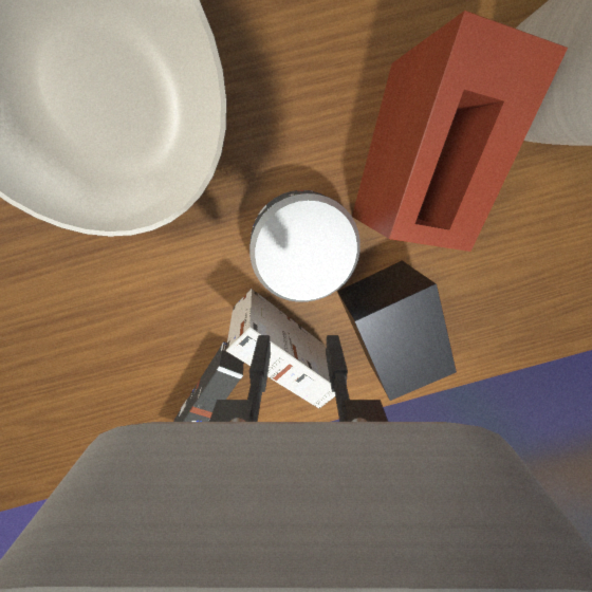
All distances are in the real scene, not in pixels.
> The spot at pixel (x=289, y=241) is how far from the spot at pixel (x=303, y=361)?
~9.5 cm.
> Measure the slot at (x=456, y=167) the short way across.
~2.4 cm.
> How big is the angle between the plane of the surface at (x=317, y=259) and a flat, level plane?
~0 degrees.
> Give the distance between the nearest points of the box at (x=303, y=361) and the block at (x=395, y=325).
~3.5 cm.
